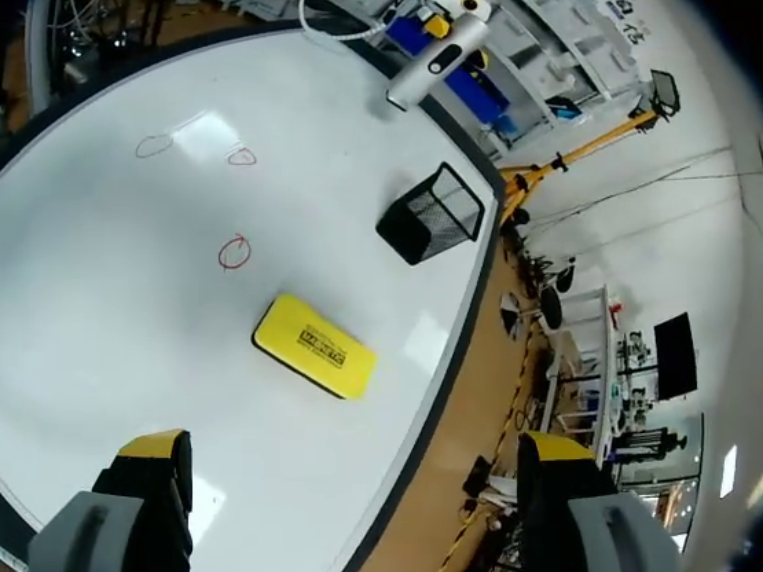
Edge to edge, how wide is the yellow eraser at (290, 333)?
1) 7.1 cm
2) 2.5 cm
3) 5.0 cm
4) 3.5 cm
3
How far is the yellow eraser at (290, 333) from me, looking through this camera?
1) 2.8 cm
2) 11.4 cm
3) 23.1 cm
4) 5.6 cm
3
